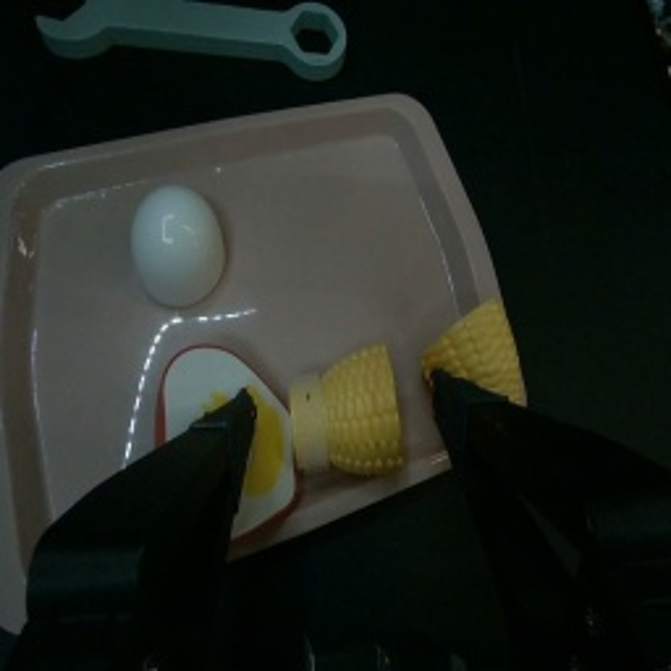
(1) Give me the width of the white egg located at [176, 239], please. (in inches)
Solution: 1.5 inches.
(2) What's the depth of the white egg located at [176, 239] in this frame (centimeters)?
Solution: 16.6 centimeters.
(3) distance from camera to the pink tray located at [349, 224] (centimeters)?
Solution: 20.7 centimeters.
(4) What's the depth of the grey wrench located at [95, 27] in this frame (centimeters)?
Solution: 20.7 centimeters.
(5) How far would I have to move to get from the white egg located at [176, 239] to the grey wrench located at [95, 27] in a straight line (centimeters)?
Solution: 11.4 centimeters.
